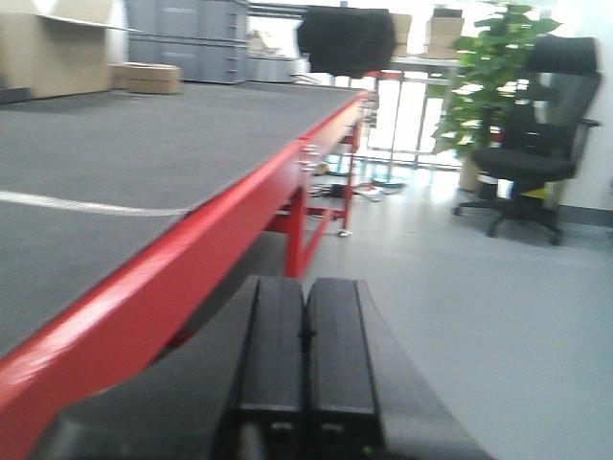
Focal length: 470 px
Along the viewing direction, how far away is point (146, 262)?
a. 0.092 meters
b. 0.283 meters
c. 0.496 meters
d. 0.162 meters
c.
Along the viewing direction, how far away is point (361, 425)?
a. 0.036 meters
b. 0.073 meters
b.
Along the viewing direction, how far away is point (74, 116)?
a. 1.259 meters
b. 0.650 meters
a.
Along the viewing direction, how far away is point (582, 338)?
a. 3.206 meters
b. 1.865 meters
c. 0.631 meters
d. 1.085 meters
b.
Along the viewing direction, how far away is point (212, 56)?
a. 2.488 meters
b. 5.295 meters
a.
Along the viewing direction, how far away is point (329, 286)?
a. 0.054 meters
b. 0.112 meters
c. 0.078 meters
b.
